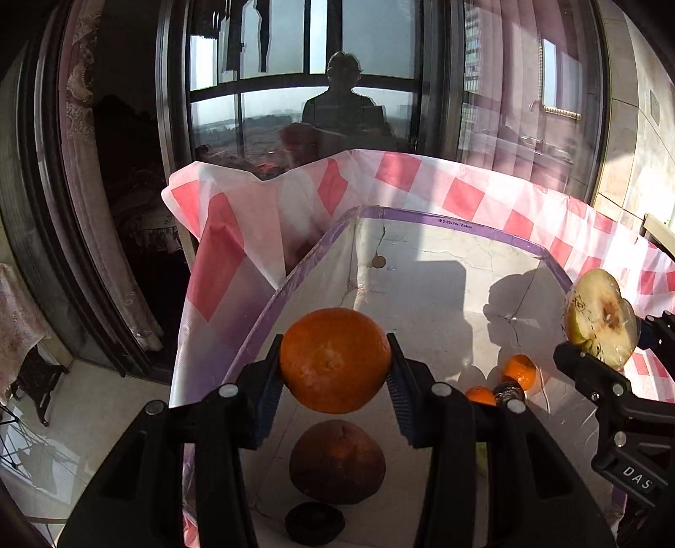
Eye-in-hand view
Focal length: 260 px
Q1. How far are the point at (250,320) and the brown fruit located at (338,462) from each other in cm? Roughly is fine.
A1. 11 cm.

Q2. How far are the point at (409,293) and the point at (348,279) from each other in cm? Roughly is fine.
A2. 8 cm.

Q3. How far are the point at (454,371) and the point at (510,359) from each other in cm? Roughly is fine.
A3. 7 cm.

